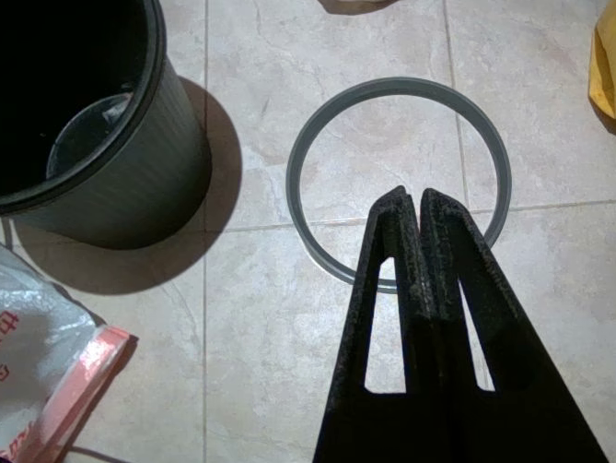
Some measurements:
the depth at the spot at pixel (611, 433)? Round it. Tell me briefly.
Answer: Close to 0.59 m.
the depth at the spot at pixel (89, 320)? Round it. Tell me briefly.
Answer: Roughly 0.66 m.
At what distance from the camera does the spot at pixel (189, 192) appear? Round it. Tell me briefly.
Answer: Estimated at 0.66 m.
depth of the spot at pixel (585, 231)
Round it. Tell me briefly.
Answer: The camera is 0.64 m from the spot at pixel (585, 231).
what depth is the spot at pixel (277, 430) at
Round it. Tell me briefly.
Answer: About 0.64 m.
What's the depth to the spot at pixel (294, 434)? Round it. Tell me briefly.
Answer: Looks like 0.64 m.
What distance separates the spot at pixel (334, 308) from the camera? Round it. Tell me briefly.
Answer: The spot at pixel (334, 308) sits about 0.67 m away.
